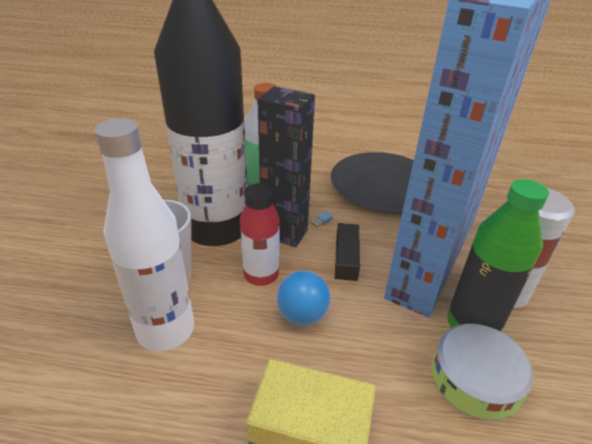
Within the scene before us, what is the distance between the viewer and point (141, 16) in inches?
54.89

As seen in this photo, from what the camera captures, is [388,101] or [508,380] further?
[388,101]

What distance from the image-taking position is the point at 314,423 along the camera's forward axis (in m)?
0.358

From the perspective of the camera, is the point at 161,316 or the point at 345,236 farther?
the point at 345,236

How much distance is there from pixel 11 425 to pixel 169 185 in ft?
1.230

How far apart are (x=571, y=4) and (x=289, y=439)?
192.2 centimetres

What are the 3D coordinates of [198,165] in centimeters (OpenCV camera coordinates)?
(-10.8, -6.3, 50.1)

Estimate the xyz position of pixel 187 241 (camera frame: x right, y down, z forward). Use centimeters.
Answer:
(-11.6, 2.1, 48.3)

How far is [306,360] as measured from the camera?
0.449 meters

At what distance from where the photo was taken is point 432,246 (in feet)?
1.442

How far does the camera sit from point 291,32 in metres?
1.299

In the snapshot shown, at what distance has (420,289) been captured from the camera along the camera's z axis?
47.8cm

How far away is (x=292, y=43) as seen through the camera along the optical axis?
1221mm

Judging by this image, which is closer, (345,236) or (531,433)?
(531,433)

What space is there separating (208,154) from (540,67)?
3.281 feet

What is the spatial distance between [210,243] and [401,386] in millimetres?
285

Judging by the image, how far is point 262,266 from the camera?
0.506 m
